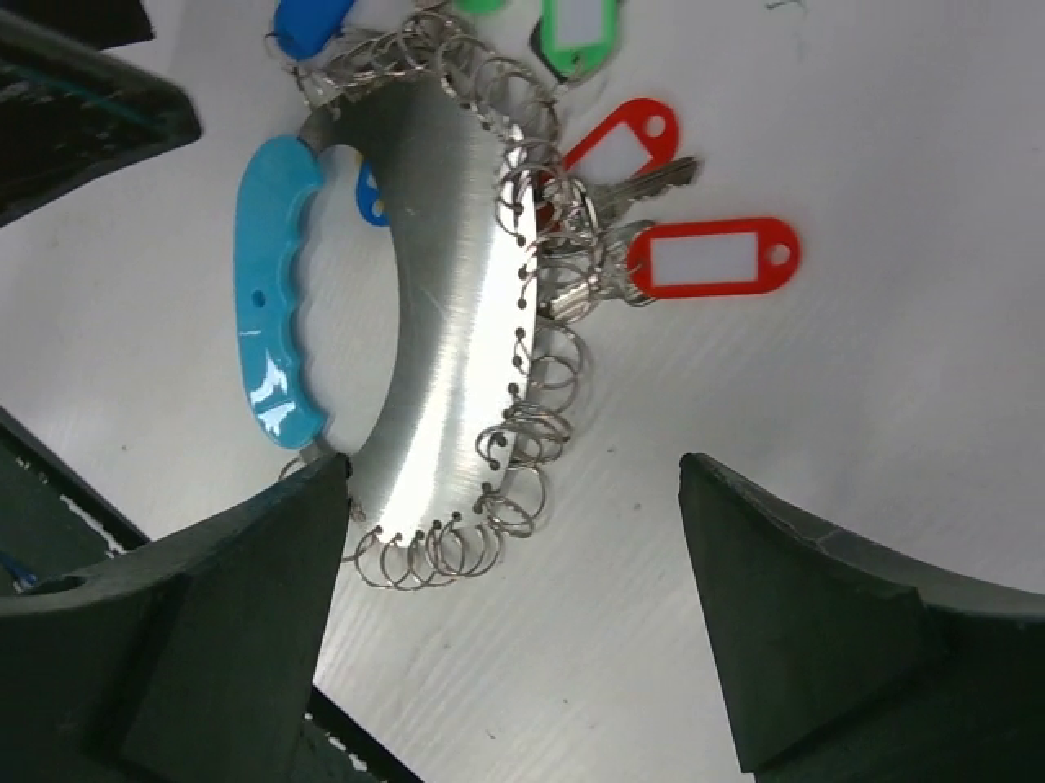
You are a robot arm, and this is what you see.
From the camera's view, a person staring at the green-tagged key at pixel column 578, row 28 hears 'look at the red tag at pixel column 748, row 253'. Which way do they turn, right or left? Right
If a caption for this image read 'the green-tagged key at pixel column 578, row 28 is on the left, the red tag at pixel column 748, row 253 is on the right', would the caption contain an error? No
